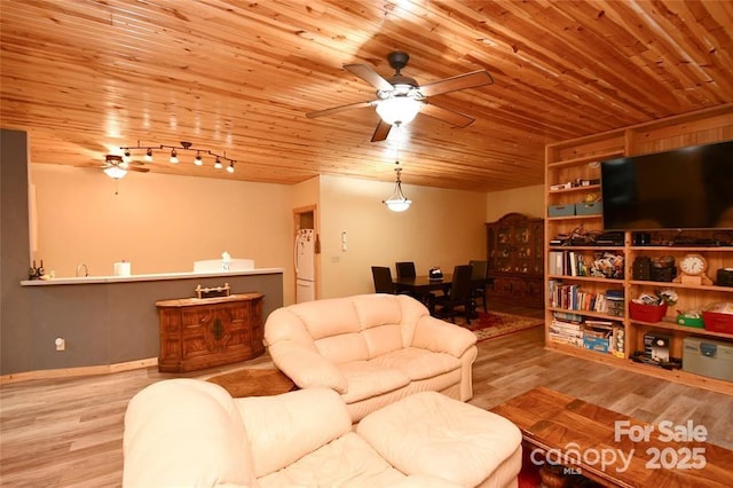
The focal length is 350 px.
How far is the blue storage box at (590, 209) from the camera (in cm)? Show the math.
Edge pixels: (574, 209), (602, 207)
Physical size ≈ 32.7 cm
Apparent size = √((602 − 574)² + (209 − 207)²) = 28 px
Depth = focal length × physical size / apparent size = 350 × 32.7 / 28 = 408.8 cm
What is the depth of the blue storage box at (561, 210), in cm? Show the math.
Edge pixels: (547, 211), (575, 209)
Physical size ≈ 35.3 cm
Apparent size = √((575 − 547)² + (211 − 209)²) = 28 px
Depth = focal length × physical size / apparent size = 350 × 35.3 / 28 = 441.2 cm
